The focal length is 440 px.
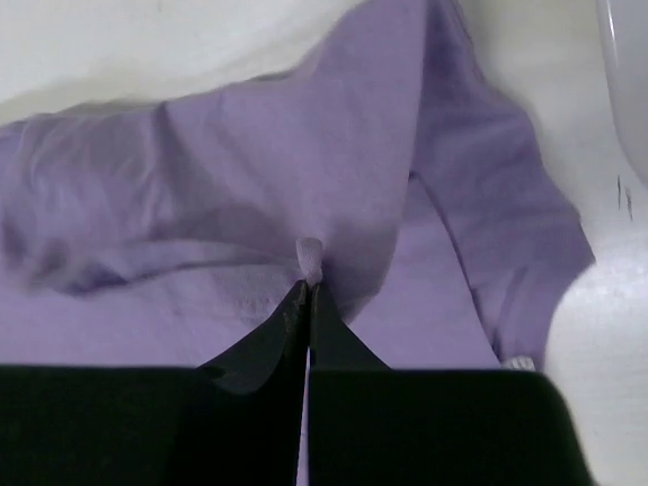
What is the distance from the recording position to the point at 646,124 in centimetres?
10.4

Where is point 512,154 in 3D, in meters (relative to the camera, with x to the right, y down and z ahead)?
(0.088, -0.041, 0.205)

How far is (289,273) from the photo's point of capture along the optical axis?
0.835 ft

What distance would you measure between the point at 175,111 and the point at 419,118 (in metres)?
0.134

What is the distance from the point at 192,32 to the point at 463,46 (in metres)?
0.138

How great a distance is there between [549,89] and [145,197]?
0.222 m

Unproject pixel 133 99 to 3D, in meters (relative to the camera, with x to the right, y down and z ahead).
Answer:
(-0.109, -0.082, 0.251)

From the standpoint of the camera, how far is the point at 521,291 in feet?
0.750

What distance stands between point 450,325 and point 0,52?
0.311m

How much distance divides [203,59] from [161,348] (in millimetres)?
199

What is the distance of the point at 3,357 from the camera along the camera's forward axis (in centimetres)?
36.7

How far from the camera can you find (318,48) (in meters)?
0.210

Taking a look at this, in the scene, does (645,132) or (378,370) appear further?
(645,132)

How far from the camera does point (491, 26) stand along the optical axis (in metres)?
0.193

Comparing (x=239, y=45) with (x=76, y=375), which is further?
(x=239, y=45)

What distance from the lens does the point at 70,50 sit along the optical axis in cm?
25.0

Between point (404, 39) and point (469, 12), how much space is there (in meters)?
0.037

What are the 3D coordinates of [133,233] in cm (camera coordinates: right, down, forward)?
(-11.9, -0.6, 27.6)

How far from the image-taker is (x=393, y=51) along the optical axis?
7.33 inches

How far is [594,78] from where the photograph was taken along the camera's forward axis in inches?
7.48

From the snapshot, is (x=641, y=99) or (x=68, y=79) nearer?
(x=641, y=99)

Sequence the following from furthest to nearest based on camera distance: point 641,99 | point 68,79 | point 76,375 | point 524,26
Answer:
point 68,79
point 524,26
point 641,99
point 76,375

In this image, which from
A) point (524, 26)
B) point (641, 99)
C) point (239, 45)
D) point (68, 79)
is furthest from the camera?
point (68, 79)
